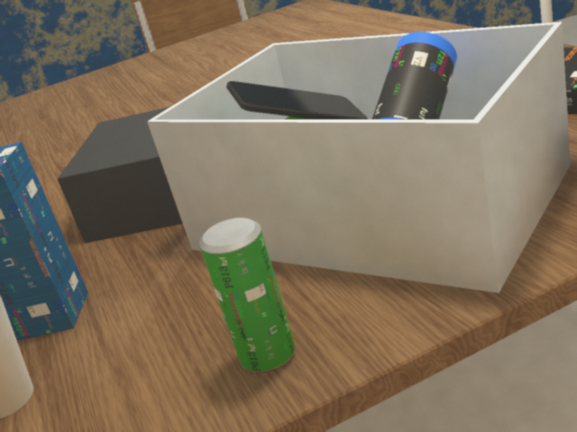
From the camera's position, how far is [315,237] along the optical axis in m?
0.745

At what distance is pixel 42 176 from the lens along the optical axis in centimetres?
123.7

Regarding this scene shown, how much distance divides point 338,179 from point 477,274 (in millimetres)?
157

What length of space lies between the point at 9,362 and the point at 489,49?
1.975 feet

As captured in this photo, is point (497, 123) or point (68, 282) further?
point (68, 282)

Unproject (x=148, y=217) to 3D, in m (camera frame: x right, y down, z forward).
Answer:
(-0.184, 0.002, 0.935)

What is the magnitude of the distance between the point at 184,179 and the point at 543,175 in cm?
39.0

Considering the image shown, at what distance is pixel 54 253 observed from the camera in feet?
2.514

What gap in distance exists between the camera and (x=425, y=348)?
0.610 m

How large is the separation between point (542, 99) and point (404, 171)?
188 mm

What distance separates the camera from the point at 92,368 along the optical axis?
0.700 metres

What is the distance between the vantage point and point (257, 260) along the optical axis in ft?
1.916

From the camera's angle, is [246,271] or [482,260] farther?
[482,260]

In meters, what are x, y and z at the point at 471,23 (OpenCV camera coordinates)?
(0.998, -1.052, 3.890)

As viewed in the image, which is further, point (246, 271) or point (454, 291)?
point (454, 291)

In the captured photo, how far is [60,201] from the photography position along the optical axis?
1.115 metres

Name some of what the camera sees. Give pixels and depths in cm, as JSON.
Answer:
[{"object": "phone", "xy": [292, 102], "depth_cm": 81.1}, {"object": "box", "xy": [119, 181], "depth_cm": 91.2}]

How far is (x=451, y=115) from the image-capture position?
0.876 meters
